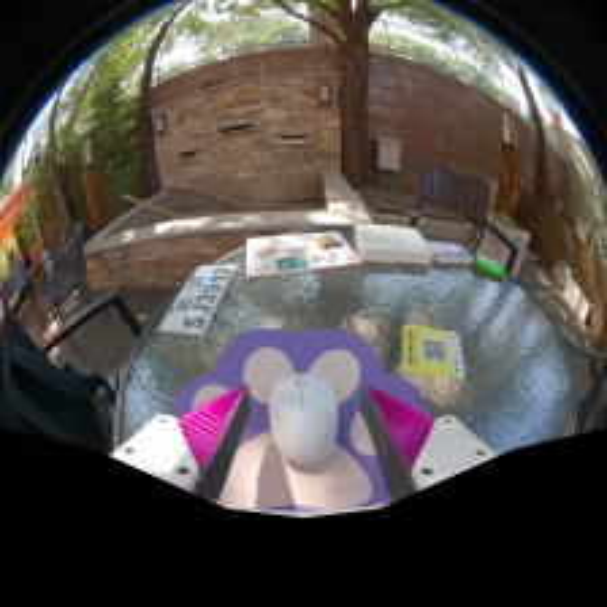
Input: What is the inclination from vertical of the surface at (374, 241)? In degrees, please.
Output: 88 deg
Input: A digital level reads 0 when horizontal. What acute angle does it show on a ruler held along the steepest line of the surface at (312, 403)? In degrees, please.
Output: 19 deg
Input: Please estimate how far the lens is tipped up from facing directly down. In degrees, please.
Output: 49 deg
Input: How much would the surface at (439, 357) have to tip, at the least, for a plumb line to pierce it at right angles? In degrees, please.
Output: 1 deg
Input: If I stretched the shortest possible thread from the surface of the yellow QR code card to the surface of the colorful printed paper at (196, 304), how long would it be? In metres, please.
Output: 0.260 m
